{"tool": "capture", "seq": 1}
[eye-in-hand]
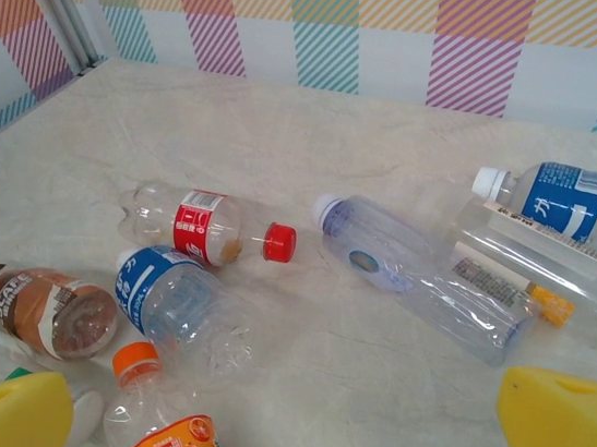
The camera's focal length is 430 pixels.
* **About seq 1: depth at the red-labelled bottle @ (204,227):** 34 cm
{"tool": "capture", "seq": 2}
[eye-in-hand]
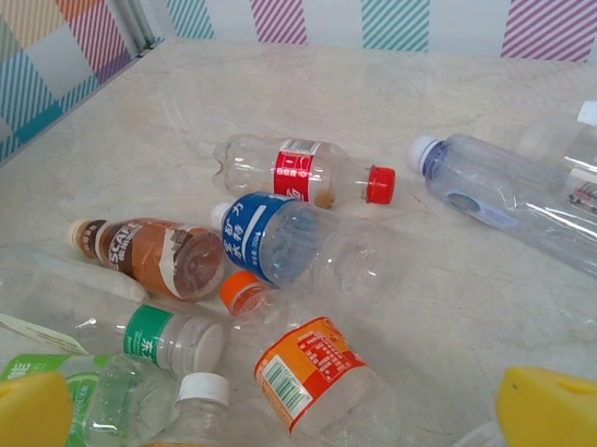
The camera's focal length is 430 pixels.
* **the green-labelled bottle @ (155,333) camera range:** 28 cm
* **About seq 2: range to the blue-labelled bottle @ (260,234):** 31 cm
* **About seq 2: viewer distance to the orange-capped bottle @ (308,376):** 23 cm
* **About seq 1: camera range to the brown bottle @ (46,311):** 29 cm
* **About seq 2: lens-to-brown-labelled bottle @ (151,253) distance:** 31 cm
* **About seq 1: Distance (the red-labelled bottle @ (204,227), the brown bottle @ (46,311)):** 13 cm
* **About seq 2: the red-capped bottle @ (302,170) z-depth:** 35 cm
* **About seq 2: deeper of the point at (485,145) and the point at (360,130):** The point at (360,130)
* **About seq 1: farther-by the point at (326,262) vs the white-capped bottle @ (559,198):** 5 cm
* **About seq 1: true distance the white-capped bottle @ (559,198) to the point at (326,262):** 18 cm
